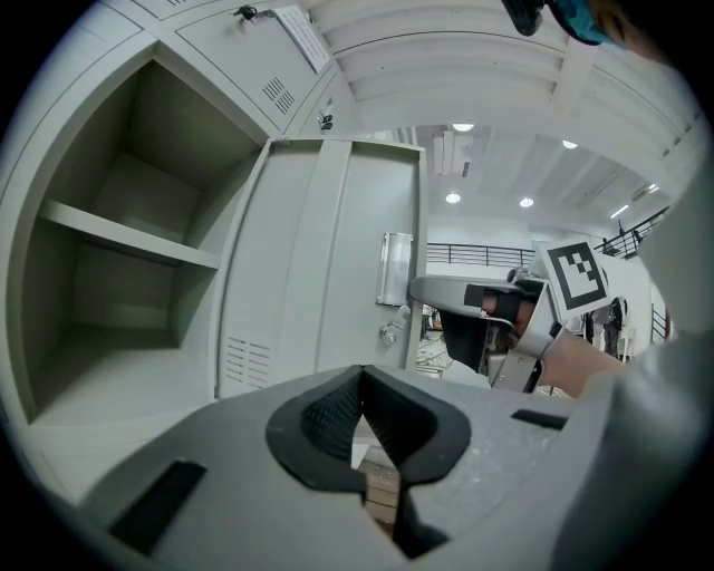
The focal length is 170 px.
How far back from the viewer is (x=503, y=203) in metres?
3.612

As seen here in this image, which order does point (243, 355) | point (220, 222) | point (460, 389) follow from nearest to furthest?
point (460, 389) → point (243, 355) → point (220, 222)

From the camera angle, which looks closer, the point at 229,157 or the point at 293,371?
the point at 293,371

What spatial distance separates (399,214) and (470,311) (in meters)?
0.145

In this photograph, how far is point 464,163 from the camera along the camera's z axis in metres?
3.382

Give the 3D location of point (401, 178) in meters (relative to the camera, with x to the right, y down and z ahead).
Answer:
(0.061, -0.151, 0.214)

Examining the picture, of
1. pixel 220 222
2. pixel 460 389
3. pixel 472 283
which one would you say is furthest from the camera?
pixel 220 222

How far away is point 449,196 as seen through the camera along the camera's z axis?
4.337 m

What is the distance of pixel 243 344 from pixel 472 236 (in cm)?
581.9

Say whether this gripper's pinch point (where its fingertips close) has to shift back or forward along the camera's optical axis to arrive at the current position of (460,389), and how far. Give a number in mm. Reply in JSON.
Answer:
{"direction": "back", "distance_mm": 47}

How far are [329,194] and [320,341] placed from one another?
18.3cm

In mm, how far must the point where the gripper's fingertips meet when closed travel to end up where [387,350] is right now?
84

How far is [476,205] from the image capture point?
13.305 feet

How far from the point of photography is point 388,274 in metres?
0.198

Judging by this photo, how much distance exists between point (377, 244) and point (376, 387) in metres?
0.159

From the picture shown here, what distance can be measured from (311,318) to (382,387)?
122mm

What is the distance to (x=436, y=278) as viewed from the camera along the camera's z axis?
6.12 inches

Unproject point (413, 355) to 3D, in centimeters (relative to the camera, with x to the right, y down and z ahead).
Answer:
(6.3, 8.1, 17.9)

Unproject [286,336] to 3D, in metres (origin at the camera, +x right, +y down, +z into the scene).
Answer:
(-0.083, 0.060, 0.182)

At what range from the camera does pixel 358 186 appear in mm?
213

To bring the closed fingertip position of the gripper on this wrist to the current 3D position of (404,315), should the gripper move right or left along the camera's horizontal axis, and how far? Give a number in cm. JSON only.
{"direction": "right", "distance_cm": 4.5}

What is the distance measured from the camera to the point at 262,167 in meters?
0.214

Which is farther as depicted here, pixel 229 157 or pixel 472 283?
pixel 229 157

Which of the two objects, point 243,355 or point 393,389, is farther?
point 243,355

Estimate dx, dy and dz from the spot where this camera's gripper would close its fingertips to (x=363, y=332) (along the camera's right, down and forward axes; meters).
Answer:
(-0.002, 0.003, 0.080)

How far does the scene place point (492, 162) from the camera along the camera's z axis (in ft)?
9.866

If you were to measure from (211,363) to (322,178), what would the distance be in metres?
0.287
